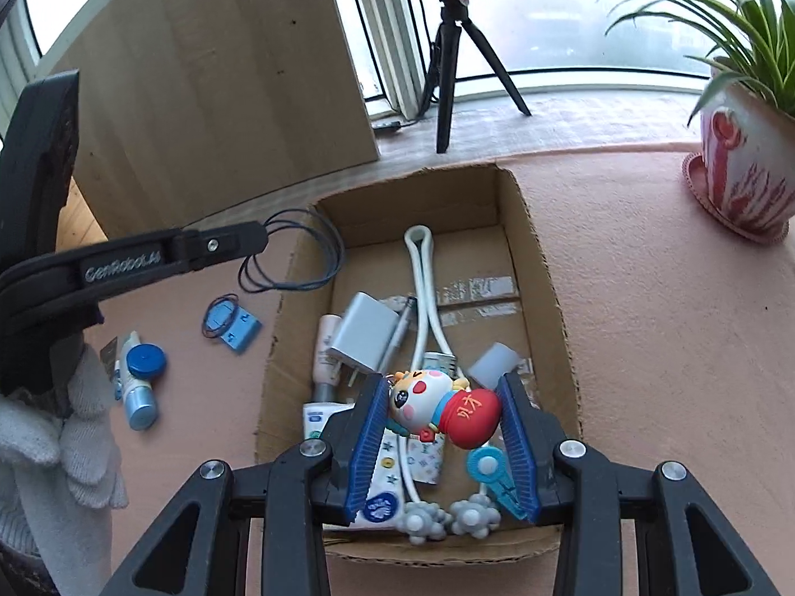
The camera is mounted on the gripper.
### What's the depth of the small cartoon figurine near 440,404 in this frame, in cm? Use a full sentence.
The distance from the camera to the small cartoon figurine near 440,404 is 11.2 cm.

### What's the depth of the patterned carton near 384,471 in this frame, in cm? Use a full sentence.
The distance from the camera to the patterned carton near 384,471 is 17.2 cm.

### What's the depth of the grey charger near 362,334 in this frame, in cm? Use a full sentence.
The distance from the camera to the grey charger near 362,334 is 23.0 cm.

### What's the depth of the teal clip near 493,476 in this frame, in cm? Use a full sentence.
The distance from the camera to the teal clip near 493,476 is 16.4 cm.

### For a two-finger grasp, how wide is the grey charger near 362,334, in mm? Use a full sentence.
A gripper closing on the grey charger near 362,334 needs an opening of about 37 mm.

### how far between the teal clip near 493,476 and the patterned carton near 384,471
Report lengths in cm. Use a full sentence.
The direct distance between the teal clip near 493,476 and the patterned carton near 384,471 works out to 6.0 cm.

